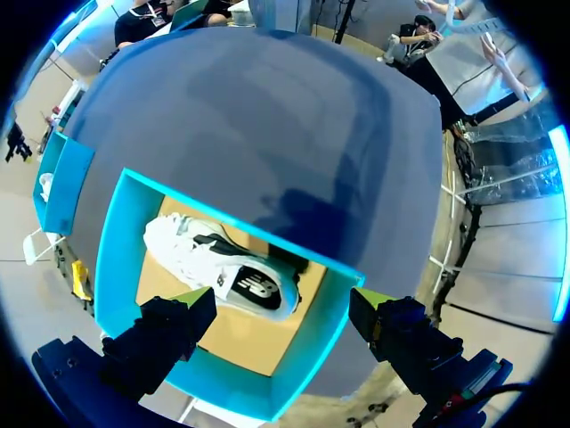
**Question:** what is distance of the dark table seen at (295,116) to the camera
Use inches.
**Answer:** 14.4 in.

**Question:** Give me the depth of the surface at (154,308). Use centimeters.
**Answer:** 6.0 cm.

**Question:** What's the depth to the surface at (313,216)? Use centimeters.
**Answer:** 34.6 cm.

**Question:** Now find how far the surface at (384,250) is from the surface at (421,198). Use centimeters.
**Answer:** 16.6 cm.

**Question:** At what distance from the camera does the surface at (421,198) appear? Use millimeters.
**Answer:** 358 mm.

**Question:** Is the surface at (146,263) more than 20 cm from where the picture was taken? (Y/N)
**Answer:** Y.

